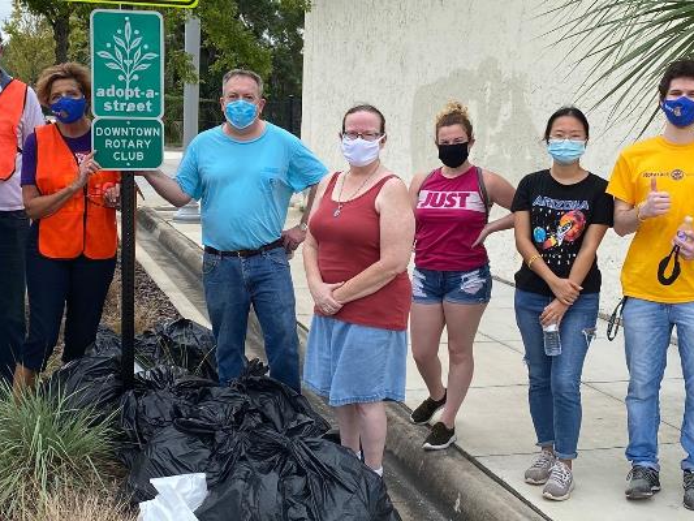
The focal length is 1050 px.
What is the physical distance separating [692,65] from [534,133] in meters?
5.17

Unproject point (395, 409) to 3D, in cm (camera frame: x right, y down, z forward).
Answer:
(26, 81, 569)

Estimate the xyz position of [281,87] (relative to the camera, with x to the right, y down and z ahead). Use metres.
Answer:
(-2.54, -6.73, 41.06)

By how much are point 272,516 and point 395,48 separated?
32.1 ft

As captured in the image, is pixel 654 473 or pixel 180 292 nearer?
pixel 654 473

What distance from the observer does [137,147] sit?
15.8ft

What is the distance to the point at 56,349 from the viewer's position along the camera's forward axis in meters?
6.89

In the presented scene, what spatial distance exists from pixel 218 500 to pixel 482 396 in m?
2.60

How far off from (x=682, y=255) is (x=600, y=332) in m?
3.91

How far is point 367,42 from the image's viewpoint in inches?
546

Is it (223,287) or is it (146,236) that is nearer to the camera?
(223,287)

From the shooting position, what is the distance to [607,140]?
27.2ft

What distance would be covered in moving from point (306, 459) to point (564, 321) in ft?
4.13

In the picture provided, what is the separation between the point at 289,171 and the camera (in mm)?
5031

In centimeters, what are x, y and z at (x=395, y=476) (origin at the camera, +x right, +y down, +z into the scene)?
(24, 106, 516)

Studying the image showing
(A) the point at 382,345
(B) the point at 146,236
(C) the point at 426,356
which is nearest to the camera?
(A) the point at 382,345

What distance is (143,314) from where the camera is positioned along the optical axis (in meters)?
8.04

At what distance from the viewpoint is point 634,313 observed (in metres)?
4.34

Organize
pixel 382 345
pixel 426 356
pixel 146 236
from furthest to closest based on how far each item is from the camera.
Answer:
pixel 146 236, pixel 426 356, pixel 382 345

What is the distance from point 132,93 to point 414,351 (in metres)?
1.81

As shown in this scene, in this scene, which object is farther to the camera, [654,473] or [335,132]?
[335,132]

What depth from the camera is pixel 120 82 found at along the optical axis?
4.82m

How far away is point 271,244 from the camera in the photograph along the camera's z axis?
4.98m
